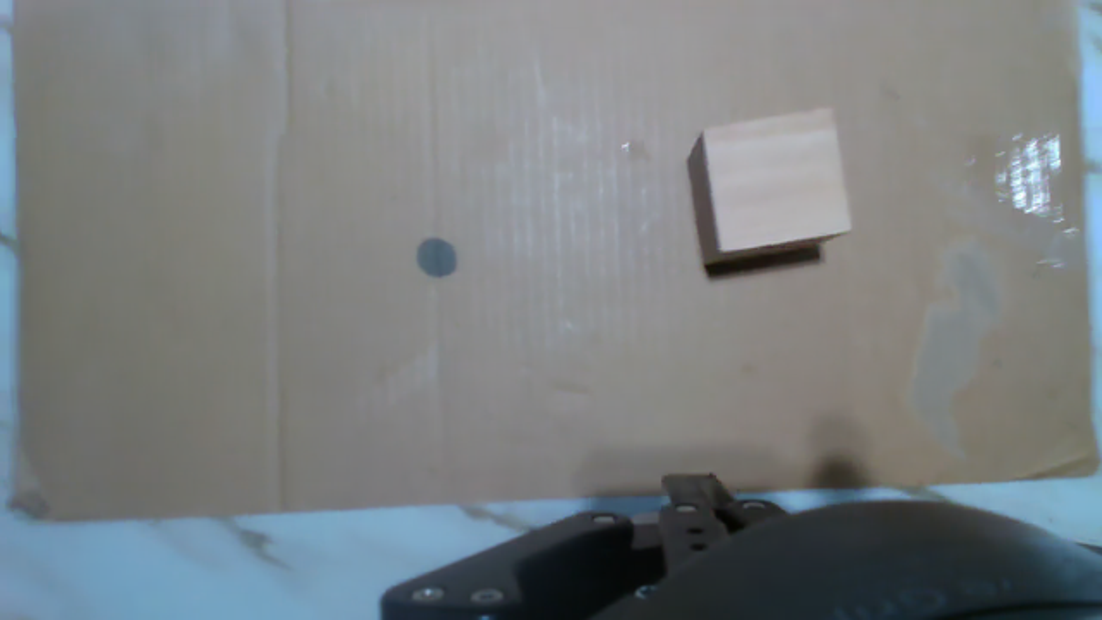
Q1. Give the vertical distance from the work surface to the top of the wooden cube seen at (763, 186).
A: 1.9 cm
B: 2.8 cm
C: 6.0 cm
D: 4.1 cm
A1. C

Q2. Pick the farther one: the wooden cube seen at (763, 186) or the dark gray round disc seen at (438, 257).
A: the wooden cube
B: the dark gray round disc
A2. B

